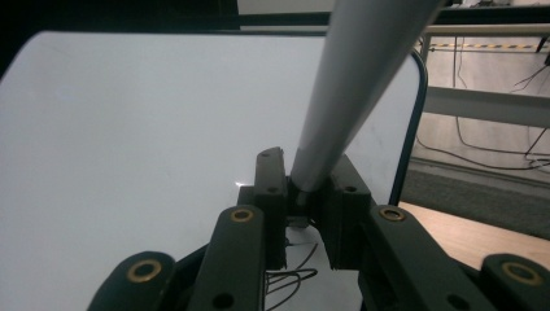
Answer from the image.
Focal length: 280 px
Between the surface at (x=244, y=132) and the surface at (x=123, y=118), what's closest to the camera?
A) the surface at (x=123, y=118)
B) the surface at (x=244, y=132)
B
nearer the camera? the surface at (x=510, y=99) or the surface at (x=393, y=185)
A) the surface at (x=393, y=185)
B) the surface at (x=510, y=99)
A
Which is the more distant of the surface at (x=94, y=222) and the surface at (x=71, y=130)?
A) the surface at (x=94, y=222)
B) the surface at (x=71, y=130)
B
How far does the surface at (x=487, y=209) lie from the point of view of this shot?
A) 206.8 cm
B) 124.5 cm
B
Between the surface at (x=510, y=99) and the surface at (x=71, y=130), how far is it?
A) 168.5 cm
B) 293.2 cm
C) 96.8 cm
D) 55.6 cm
A
